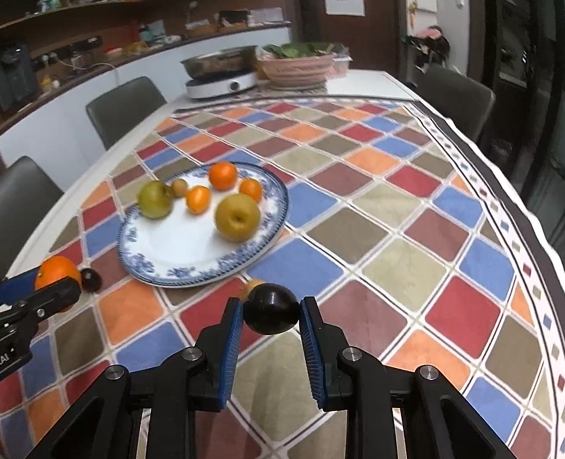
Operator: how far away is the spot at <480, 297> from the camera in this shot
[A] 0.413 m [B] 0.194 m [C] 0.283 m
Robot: [B] 0.194 m
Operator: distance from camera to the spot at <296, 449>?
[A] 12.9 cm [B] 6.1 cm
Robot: [A] 12.9 cm
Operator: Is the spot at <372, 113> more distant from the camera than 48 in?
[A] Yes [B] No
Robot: [B] No
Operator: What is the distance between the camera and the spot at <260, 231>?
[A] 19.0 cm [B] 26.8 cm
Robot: [B] 26.8 cm
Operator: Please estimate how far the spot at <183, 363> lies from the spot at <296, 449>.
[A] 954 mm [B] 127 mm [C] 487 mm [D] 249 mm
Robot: [B] 127 mm
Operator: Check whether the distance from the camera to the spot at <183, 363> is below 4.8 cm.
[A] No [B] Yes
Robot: [A] No
